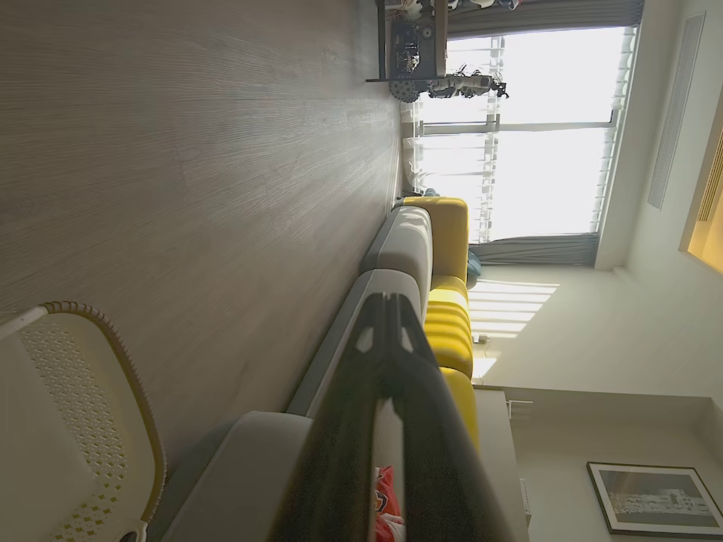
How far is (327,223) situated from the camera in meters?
1.56

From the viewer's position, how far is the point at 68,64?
0.50m

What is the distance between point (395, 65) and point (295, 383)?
113.35 inches

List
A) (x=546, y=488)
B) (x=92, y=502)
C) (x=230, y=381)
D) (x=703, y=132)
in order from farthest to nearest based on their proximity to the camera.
(x=703, y=132) → (x=546, y=488) → (x=230, y=381) → (x=92, y=502)

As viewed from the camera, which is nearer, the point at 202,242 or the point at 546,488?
the point at 202,242

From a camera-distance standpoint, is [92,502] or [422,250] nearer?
[92,502]

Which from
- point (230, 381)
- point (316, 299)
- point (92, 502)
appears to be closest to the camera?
point (92, 502)

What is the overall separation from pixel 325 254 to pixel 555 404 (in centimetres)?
195.2

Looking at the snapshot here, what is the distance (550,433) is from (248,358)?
228.6 centimetres

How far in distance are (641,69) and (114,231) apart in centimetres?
449.3

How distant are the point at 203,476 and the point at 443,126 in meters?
3.90

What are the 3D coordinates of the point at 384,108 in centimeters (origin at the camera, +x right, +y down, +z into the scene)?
(17.7, -127.3, 283.2)

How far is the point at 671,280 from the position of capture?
317.4 cm

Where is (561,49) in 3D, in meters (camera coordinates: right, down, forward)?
(1.966, -2.199, 3.353)

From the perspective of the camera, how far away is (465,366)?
2173mm

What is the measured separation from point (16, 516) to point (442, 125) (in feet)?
13.38

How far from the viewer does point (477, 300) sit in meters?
3.43

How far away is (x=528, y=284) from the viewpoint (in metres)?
3.74

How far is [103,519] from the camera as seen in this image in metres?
0.45

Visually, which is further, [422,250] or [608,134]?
[608,134]

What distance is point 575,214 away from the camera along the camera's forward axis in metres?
3.95

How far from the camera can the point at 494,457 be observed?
1910 millimetres

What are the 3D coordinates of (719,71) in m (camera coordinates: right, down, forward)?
(2.917, -1.633, 2.583)
